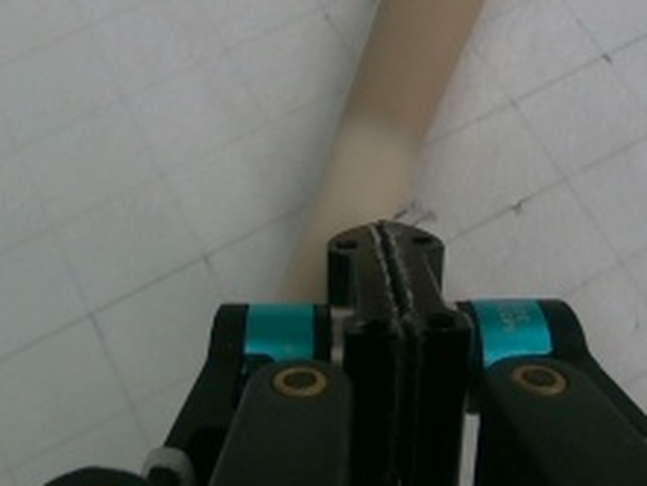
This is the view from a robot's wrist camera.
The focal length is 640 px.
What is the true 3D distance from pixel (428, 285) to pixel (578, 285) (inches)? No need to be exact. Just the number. 2
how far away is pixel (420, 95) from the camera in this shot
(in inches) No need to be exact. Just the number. 5
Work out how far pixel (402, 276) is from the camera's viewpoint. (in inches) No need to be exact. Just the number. 3
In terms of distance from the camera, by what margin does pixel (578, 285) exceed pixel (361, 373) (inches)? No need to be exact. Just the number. 2
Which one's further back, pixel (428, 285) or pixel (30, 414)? pixel (30, 414)
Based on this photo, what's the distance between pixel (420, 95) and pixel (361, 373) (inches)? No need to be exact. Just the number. 3
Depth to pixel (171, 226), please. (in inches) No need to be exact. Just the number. 5
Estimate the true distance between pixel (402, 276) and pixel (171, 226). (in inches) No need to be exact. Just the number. 2
